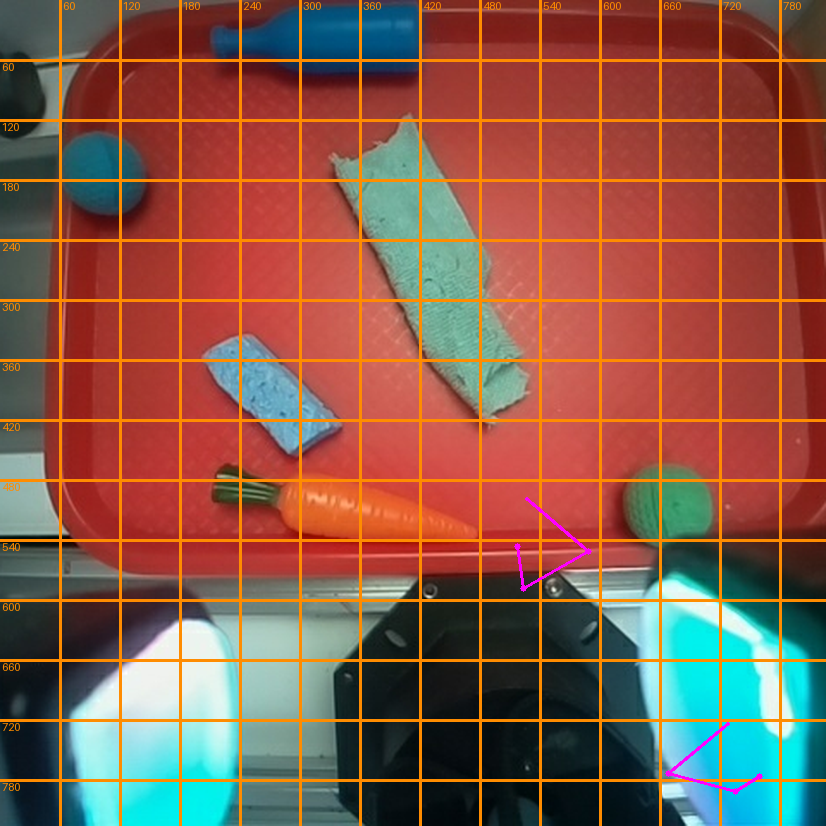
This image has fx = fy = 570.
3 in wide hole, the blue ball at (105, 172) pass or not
Yep

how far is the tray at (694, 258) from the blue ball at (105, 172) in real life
12.2 in

